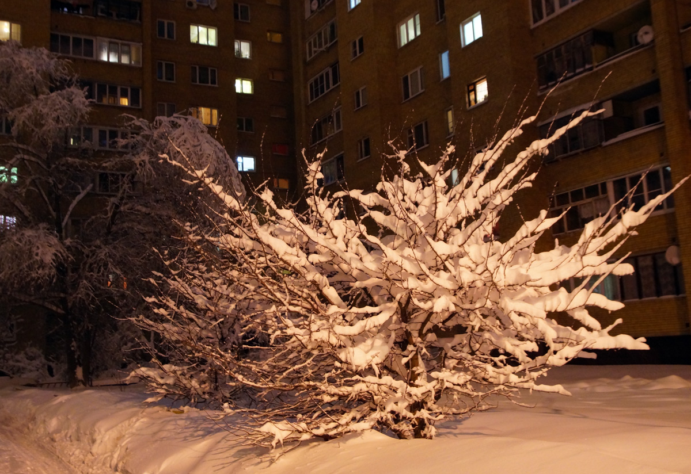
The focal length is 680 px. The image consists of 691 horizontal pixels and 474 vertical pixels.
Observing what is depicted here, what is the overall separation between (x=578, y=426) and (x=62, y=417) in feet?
35.0

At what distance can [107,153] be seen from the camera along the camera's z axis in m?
32.2

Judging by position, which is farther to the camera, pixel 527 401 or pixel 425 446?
pixel 527 401

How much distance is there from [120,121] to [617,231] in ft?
98.3

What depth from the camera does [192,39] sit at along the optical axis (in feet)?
124

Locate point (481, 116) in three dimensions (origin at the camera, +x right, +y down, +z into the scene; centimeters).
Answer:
(481, -426, 2397)

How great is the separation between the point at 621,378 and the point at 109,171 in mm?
16091

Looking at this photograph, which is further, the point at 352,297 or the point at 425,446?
the point at 352,297

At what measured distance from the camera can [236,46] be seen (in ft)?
131

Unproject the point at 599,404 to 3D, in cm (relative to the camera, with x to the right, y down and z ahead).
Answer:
(471, 310, 1258)

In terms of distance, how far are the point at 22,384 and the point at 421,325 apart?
68.7 feet

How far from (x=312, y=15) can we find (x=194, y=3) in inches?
263

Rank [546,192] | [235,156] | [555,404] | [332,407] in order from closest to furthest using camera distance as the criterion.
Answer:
[332,407], [555,404], [546,192], [235,156]

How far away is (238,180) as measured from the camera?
21844mm

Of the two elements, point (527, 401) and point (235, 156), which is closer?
point (527, 401)

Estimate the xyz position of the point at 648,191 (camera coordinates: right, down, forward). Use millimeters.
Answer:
(8650, -1306, 19344)

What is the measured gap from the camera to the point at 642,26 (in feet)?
68.1

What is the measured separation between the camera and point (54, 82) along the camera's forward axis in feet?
86.3

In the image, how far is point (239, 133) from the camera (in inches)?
1521

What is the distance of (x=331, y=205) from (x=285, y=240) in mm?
2726

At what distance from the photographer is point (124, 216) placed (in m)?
21.2

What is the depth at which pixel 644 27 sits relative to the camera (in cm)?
1938

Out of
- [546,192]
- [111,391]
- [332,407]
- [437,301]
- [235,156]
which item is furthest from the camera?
[235,156]
